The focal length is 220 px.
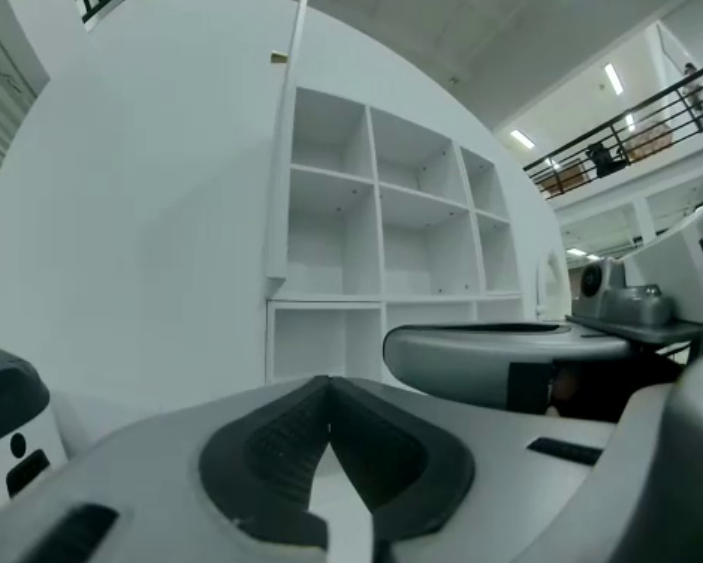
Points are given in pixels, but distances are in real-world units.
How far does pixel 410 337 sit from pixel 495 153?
6.430ft

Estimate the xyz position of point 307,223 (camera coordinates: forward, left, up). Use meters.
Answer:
(0.735, 0.148, 0.195)

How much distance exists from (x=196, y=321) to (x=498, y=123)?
17.174 ft

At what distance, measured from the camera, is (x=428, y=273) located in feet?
3.071

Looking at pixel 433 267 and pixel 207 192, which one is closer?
pixel 207 192

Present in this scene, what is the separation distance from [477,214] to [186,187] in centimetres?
103.0

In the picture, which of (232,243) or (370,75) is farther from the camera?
(370,75)

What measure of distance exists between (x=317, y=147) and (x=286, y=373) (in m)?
0.822

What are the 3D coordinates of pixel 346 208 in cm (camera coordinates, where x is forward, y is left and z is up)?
(72.9, 1.5, 24.2)

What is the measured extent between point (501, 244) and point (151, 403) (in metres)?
1.404

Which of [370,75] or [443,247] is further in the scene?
[370,75]

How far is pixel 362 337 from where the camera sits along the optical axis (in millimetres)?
628

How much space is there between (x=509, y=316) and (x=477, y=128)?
4.607 ft

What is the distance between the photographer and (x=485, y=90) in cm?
329.7

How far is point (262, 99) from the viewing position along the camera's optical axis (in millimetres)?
717

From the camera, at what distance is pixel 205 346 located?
566mm

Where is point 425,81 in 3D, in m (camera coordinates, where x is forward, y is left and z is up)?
(1.241, -0.564, 1.393)

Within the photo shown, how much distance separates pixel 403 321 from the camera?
2.829 feet

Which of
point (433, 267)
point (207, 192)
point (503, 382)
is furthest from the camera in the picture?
point (433, 267)

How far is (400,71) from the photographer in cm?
114.3

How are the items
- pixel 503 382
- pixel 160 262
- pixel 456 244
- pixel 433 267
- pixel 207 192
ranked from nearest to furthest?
pixel 503 382, pixel 160 262, pixel 207 192, pixel 456 244, pixel 433 267

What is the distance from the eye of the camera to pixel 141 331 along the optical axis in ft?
1.602

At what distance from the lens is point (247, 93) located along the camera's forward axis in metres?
0.693
